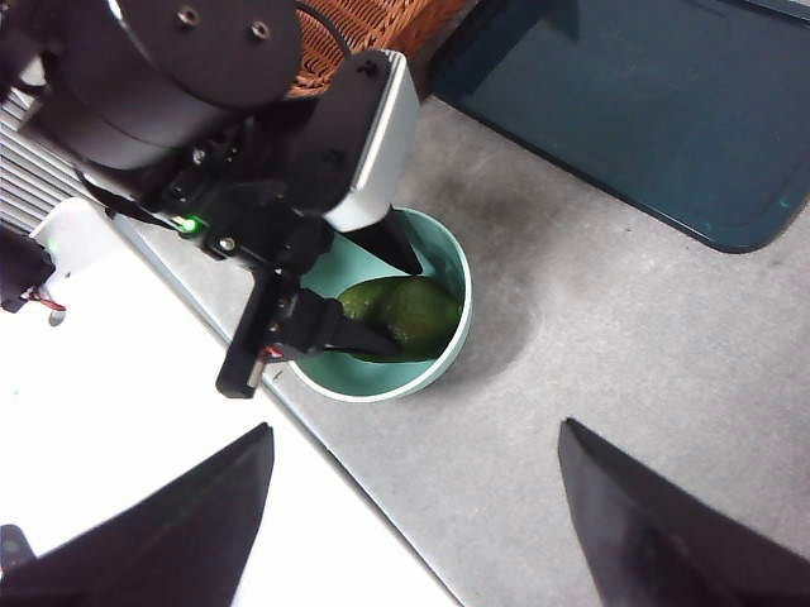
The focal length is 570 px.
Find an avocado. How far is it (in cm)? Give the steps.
Pixel: (399, 318)
Opposite edges: (399, 276), (403, 360)
Span in pixels = sqrt((403 - 399)^2 + (360 - 276)^2) = 84 px
Actual span: about 5.0 cm
Depth = focal length * actual span / span in pixels = 570 * 5.0 / 84 = 33.9 cm
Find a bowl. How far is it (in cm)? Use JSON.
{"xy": [452, 259], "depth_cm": 33.4}
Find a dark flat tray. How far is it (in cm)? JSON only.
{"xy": [633, 114], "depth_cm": 37.2}
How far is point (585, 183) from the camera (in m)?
0.37
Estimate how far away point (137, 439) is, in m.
0.42
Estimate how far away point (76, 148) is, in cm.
18.8
